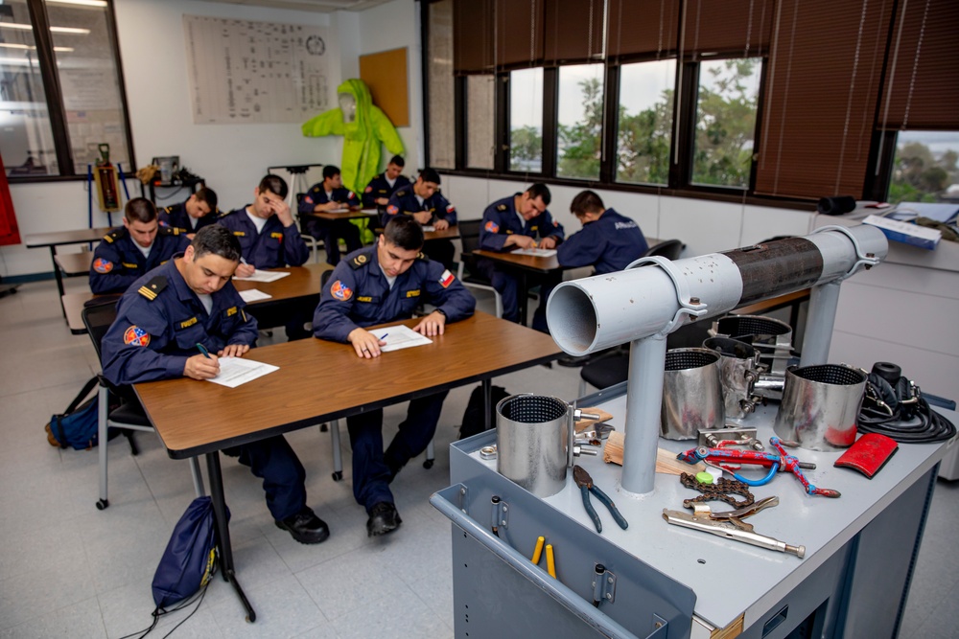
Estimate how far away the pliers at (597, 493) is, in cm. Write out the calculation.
Opposite edges: (578, 465), (623, 529)
True size across the line of sight ≈ 14.4 cm
Apparent size = √((623 - 578)² + (529 - 465)²) = 78 px
Focal length ≈ 650 px
Distance from the camera = focal length × true size / apparent size = 650 × 14.4 / 78 = 120.0 cm
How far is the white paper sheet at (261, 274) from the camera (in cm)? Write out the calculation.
Opposite edges: (237, 271), (288, 275)
True size across the line of sight ≈ 29.0 cm
Apparent size = √((288 - 237)² + (275 - 271)²) = 51 px
Distance from the camera = focal length × true size / apparent size = 650 × 29.0 / 51 = 369.6 cm
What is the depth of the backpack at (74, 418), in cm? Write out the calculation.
Opposite edges: (89, 379), (89, 448)
True size across the line of sight ≈ 32.8 cm
Apparent size = 448 - 379 = 69 px
Distance from the camera = focal length × true size / apparent size = 650 × 32.8 / 69 = 309.0 cm
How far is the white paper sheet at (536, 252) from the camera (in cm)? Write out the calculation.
Opposite edges: (511, 251), (556, 253)
True size across the line of sight ≈ 31.2 cm
Apparent size = √((556 - 511)² + (253 - 251)²) = 45 px
Distance from the camera = focal length × true size / apparent size = 650 × 31.2 / 45 = 450.7 cm
